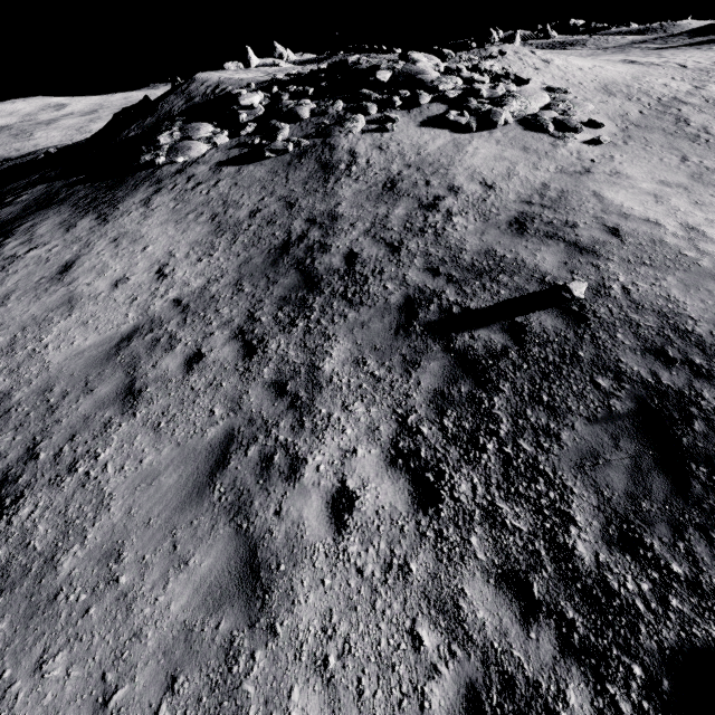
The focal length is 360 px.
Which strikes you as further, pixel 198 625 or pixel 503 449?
pixel 503 449

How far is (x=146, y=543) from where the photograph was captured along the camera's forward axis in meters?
4.25

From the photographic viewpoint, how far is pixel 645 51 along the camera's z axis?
3506 centimetres

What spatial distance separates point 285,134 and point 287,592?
15.2 metres

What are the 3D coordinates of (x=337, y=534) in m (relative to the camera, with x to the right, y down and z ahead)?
(-0.22, 1.98, 3.99)

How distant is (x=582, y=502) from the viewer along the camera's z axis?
413 cm

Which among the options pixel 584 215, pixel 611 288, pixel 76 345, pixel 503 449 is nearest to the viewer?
pixel 503 449

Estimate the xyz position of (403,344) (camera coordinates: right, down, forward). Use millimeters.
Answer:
(816, -226, 6293)

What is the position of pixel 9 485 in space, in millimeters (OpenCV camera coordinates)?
(-5050, 1856, 5188)

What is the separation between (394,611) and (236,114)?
18.5 m

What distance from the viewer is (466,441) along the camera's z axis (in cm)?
482

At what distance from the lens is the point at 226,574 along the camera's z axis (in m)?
3.84

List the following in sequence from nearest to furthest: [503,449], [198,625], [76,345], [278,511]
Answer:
[198,625] → [278,511] → [503,449] → [76,345]

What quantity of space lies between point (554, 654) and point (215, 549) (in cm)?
350

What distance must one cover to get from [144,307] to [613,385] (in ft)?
30.2

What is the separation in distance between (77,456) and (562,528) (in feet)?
21.8

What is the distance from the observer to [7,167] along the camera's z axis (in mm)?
48312

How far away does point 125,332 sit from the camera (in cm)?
765

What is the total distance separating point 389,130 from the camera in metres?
13.2

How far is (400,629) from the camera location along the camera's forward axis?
3326 millimetres

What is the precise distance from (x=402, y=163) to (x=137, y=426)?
10852 millimetres
